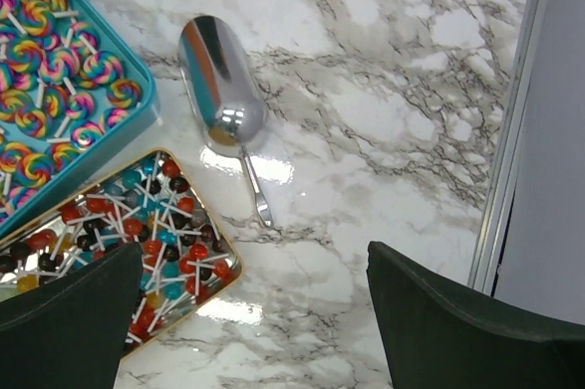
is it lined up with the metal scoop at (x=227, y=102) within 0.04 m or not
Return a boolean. False
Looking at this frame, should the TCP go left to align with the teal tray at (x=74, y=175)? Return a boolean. True
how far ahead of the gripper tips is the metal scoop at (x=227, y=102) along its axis 168 mm.
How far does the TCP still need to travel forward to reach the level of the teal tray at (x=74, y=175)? 114 mm.
